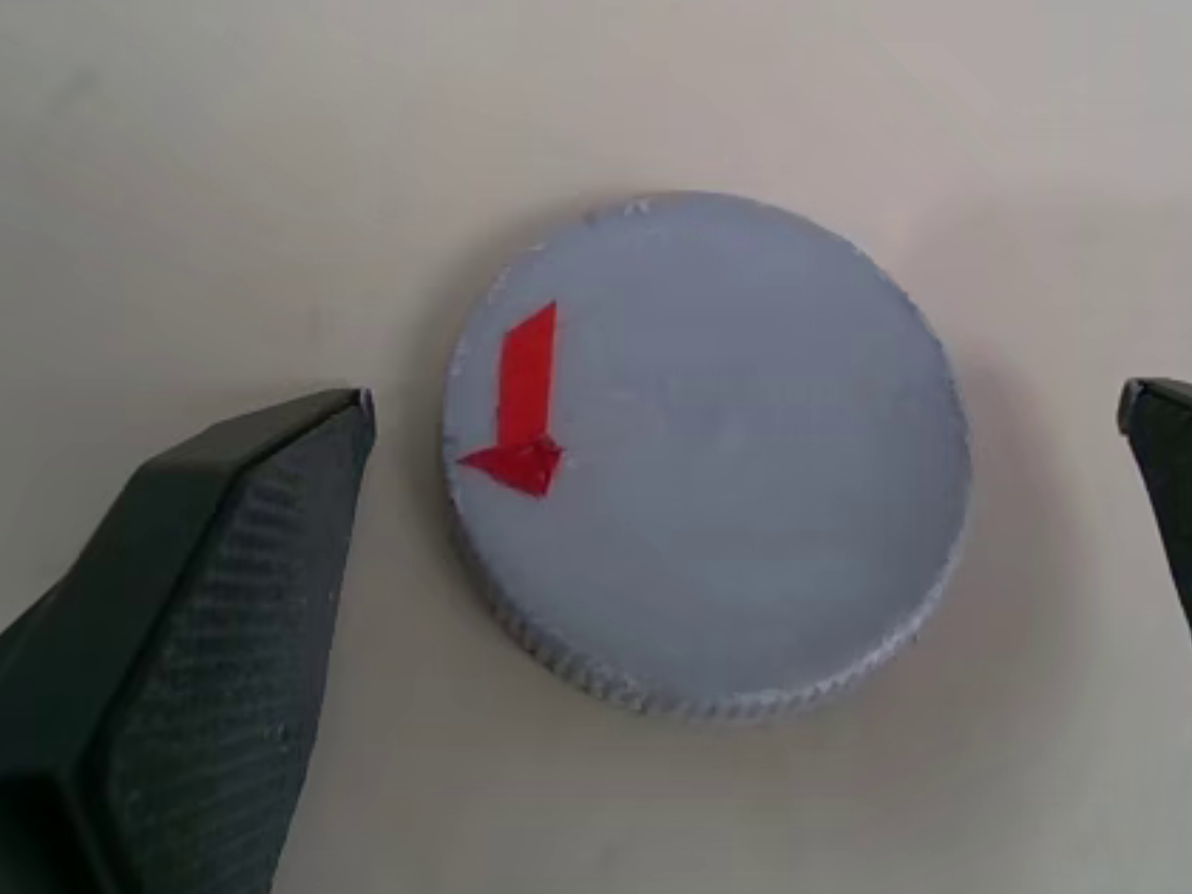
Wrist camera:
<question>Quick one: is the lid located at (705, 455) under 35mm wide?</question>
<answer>no</answer>
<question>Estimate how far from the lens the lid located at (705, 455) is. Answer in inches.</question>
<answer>The camera is 3.7in from the lid located at (705, 455).</answer>
